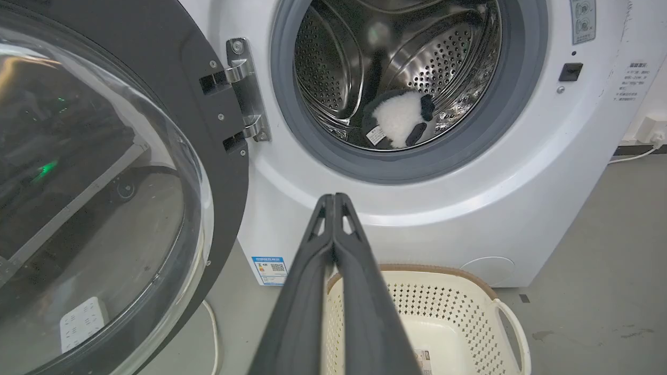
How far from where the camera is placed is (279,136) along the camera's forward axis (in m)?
0.394

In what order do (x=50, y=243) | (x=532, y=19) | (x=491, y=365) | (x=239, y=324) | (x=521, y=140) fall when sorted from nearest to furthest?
(x=50, y=243) < (x=532, y=19) < (x=521, y=140) < (x=491, y=365) < (x=239, y=324)

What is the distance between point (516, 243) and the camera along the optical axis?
47.3cm

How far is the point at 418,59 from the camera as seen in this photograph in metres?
0.642

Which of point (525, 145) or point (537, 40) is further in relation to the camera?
point (525, 145)

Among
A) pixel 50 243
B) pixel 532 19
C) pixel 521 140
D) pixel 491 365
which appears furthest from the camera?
pixel 491 365

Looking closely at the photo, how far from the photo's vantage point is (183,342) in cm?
56.8

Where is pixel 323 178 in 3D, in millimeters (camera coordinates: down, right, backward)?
(-15, -18, -437)

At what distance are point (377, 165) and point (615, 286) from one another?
64.3cm

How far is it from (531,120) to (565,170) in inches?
3.78

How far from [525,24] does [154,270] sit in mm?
510

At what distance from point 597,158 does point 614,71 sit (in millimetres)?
126

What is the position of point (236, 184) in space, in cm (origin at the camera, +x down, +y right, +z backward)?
(-0.4, -13.1, -34.9)

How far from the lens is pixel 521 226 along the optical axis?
44.5 cm

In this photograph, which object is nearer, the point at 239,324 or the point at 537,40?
the point at 537,40

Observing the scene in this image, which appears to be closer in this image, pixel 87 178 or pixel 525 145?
pixel 87 178

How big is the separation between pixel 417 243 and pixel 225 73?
16.43 inches

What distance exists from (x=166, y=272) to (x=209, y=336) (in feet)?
1.221

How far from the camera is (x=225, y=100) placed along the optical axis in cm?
30.1

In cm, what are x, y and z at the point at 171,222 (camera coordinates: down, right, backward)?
(4.2, -19.1, -30.3)

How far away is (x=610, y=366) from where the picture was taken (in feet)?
1.489

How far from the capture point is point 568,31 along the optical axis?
0.281 meters

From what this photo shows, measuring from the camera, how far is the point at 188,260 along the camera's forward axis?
10.19 inches
